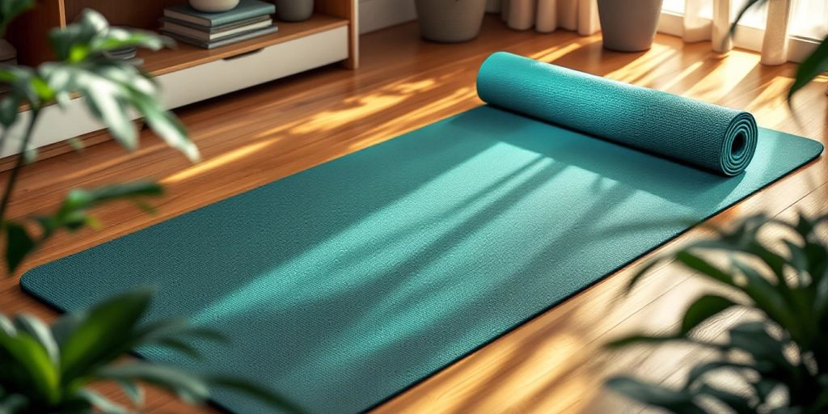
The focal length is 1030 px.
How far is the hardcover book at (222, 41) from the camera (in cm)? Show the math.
Endpoints: (162, 33), (278, 28)
Physical size ≈ 39.5 cm
Size in the image = sqrt((278 - 162)^2 + (33 - 28)^2) = 116 px
Depth = focal length * physical size / size in the image = 1030 * 39.5 / 116 = 350.7 cm
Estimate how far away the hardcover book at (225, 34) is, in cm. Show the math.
Endpoints: (162, 25), (271, 25)
Physical size ≈ 36.8 cm
Size in the image = 271 - 162 = 109 px
Depth = focal length * physical size / size in the image = 1030 * 36.8 / 109 = 347.7 cm
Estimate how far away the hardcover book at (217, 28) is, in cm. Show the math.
Endpoints: (161, 21), (272, 20)
Physical size ≈ 37.8 cm
Size in the image = sqrt((272 - 161)^2 + (21 - 20)^2) = 111 px
Depth = focal length * physical size / size in the image = 1030 * 37.8 / 111 = 350.8 cm
